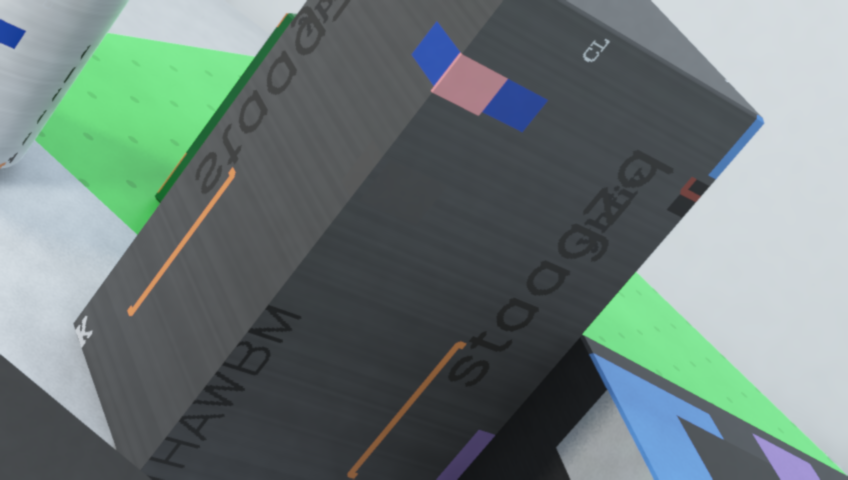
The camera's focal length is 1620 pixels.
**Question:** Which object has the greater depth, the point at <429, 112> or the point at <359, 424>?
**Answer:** The point at <359, 424>.

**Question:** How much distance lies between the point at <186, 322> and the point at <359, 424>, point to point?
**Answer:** 5.1 cm.

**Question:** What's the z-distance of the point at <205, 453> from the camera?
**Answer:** 39.2 cm.

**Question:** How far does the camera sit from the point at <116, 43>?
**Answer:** 61.8 cm.

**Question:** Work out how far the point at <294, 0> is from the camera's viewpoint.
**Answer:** 368.1 cm.

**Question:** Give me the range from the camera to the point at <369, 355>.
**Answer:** 39.3 cm.

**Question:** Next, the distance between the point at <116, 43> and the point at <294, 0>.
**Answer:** 310.4 cm.

